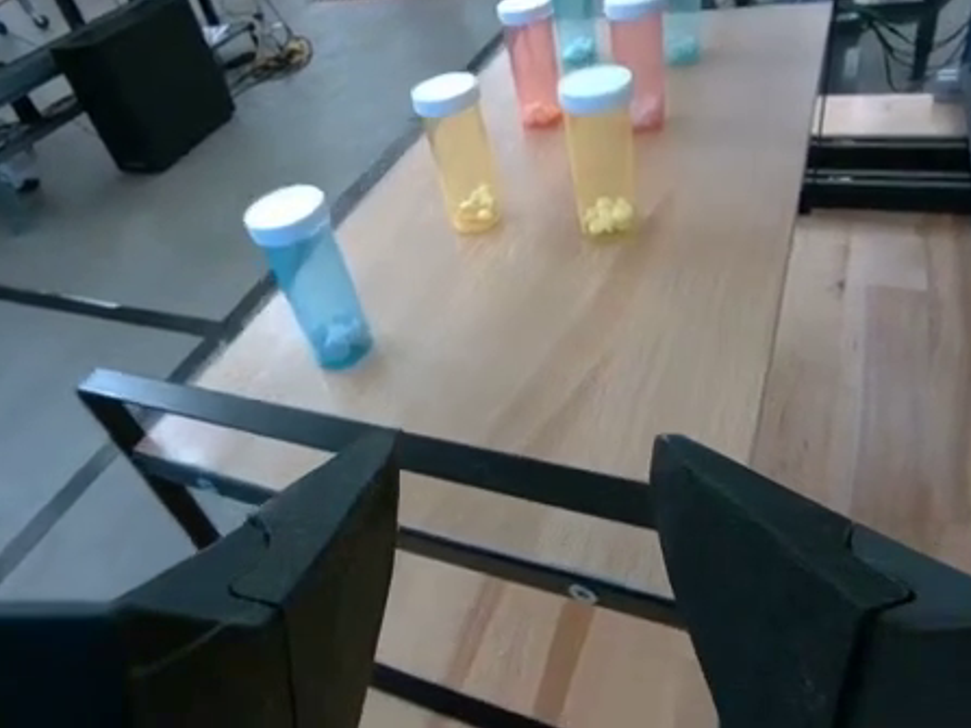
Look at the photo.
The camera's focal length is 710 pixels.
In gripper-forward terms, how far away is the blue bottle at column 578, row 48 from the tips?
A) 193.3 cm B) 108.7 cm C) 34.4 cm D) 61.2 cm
C)
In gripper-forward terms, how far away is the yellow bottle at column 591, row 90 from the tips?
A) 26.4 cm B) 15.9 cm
B)
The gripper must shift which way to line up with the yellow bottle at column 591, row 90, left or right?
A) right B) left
A)
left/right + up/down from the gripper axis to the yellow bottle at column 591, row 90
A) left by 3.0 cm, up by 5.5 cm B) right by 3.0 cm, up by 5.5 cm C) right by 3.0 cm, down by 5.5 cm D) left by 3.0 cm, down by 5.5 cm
B)
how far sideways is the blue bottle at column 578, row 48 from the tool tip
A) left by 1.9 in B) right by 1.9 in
B)
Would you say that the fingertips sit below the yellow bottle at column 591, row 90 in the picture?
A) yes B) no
A)
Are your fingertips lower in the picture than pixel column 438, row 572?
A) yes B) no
B)
